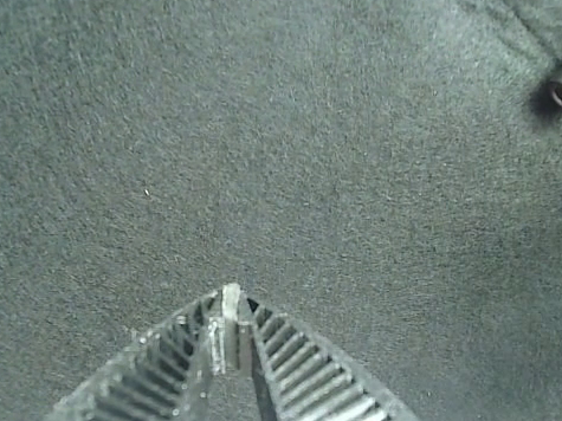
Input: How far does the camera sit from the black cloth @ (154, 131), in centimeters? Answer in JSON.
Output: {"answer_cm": 19.2}
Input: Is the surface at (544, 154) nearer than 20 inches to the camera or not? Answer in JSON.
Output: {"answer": true}
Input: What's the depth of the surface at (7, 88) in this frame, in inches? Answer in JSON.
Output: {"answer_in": 7.5}
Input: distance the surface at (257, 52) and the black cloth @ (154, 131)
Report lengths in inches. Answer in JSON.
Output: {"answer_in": 1.8}
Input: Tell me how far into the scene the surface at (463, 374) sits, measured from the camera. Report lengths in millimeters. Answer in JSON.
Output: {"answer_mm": 204}
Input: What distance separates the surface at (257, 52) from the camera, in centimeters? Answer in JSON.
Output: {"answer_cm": 19.1}
